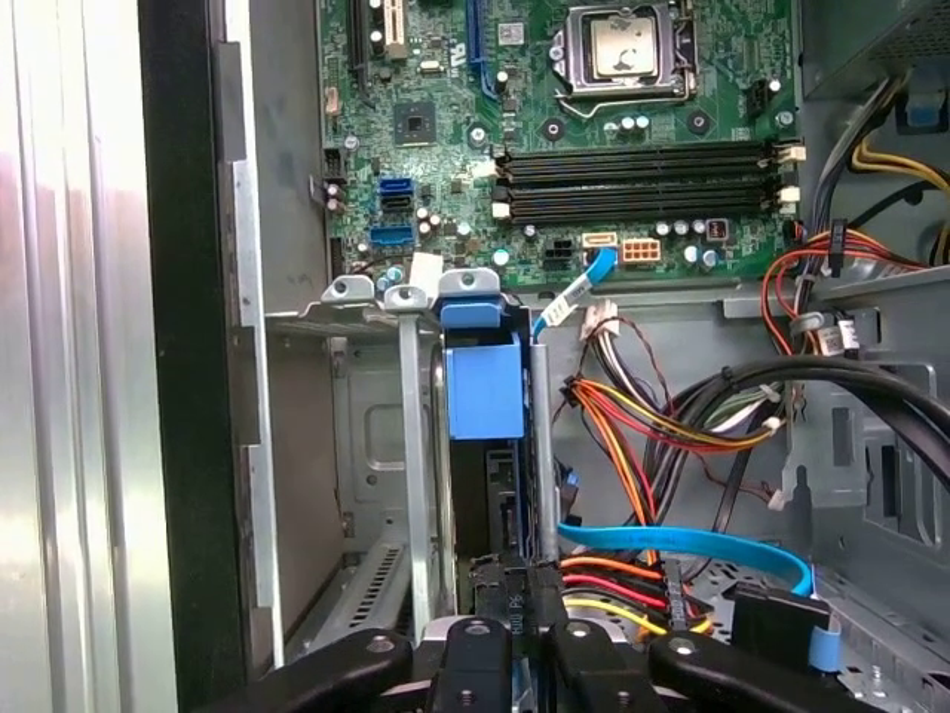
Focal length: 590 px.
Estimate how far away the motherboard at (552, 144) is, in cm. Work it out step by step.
True span ≈ 24.0 cm
Edges: (324, 144), (796, 144)
Span in pixels = 796 − 324 = 472 px
Distance = focal length × true span ÷ span in pixels = 590 × 24.0 ÷ 472 = 30.0 cm
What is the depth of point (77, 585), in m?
0.334
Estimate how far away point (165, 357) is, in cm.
15.3
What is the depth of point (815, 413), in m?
0.263
